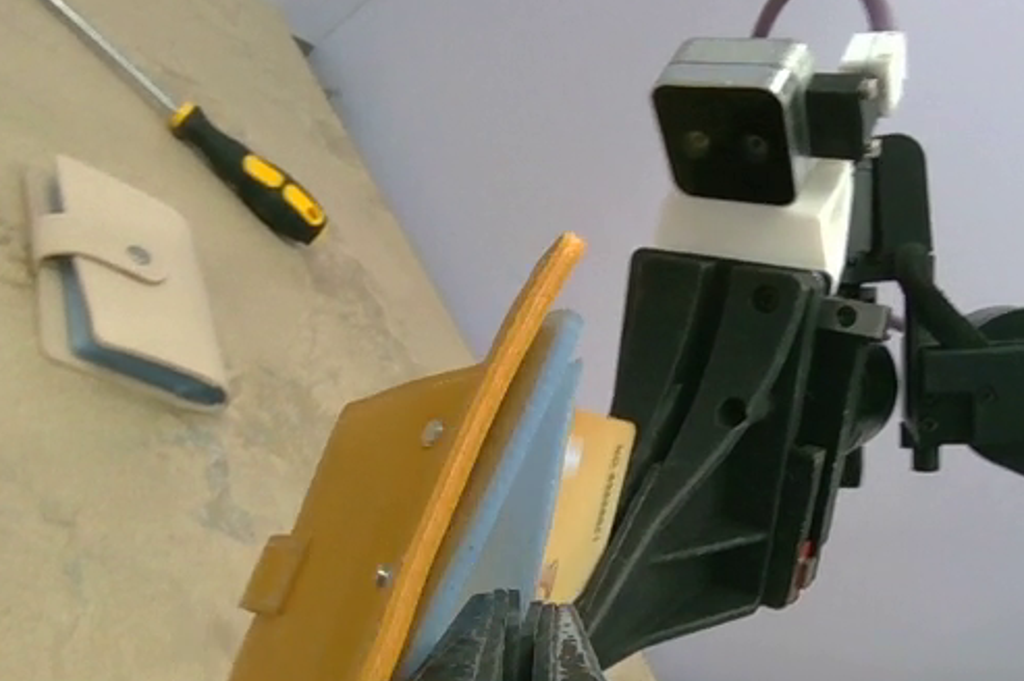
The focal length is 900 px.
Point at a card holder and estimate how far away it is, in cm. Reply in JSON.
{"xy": [127, 327], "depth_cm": 34.7}
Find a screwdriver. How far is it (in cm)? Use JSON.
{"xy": [262, 183], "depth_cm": 51.7}
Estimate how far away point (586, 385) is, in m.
0.735
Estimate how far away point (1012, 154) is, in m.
0.624
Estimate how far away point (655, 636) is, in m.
0.250
